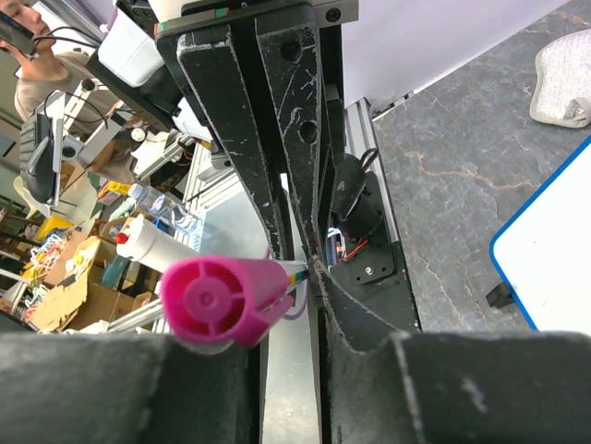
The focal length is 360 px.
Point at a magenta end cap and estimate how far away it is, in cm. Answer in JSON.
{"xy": [218, 298], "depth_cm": 5.0}
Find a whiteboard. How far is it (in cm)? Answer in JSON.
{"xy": [540, 252], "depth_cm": 33.9}
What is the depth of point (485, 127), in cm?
51.5
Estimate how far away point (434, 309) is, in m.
0.432
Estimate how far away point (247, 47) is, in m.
0.138
